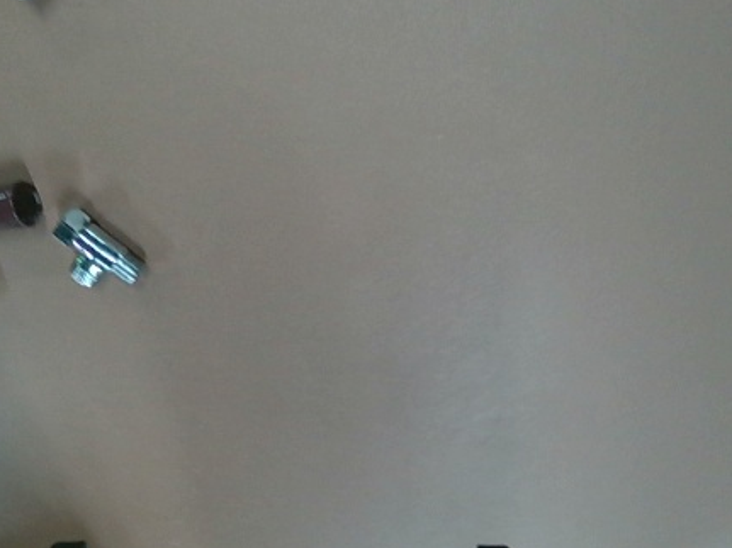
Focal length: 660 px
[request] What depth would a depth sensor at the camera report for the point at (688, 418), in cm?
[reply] about 44.0 centimetres
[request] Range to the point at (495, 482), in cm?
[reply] about 47.3 centimetres
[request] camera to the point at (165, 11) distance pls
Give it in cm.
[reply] about 37.6 centimetres
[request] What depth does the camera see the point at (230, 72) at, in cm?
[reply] about 38.6 centimetres
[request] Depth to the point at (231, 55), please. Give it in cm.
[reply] about 38.2 centimetres
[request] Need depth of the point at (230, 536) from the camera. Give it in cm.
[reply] about 51.7 centimetres
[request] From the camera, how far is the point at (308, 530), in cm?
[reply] about 50.7 centimetres
